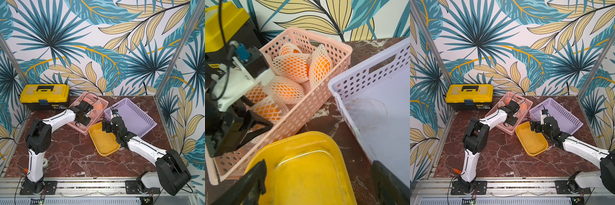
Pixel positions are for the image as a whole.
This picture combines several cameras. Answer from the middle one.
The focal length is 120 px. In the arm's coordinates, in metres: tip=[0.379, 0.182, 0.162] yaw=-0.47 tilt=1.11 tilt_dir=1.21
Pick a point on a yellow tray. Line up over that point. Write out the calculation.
Yellow tray: pixel (306, 186)
Going straight down, the gripper lands at: (335, 180)
Gap right in the picture: about -0.053 m
Gap up in the picture: about -0.008 m
Picture right, in the arm's axes = (cos(yaw), sin(yaw)) = (cos(-0.47), sin(-0.47)) = (0.892, -0.453)
Picture up, in the arm's axes = (-sin(yaw), cos(yaw)) = (0.453, 0.892)
Move = gap right * picture right + gap up * picture up = -0.053 * (0.892, -0.453) + (-0.008) * (0.453, 0.892) = (-0.051, 0.017) m
Target = tip + move = (0.379, 0.182) + (-0.051, 0.017) = (0.328, 0.199) m
Length of the move = sqrt((-0.051)^2 + 0.017^2) = 0.054 m
Lined up before the move (within 0.02 m)? 0.054 >= 0.02, so no
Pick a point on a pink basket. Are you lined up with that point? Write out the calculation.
Pink basket: pixel (298, 120)
Going straight down, the gripper lands at: (335, 180)
Gap right in the picture: about -0.069 m
Gap up in the picture: about 0.102 m
Picture right, in the arm's axes = (cos(yaw), sin(yaw)) = (cos(-0.47), sin(-0.47)) = (0.892, -0.453)
Picture up, in the arm's axes = (-sin(yaw), cos(yaw)) = (0.453, 0.892)
Move = gap right * picture right + gap up * picture up = -0.069 * (0.892, -0.453) + 0.102 * (0.453, 0.892) = (-0.015, 0.122) m
Target = tip + move = (0.379, 0.182) + (-0.015, 0.122) = (0.364, 0.304) m
Length of the move = sqrt((-0.015)^2 + 0.122^2) = 0.123 m
Lined up (within 0.02 m)? 0.123 >= 0.02, so no
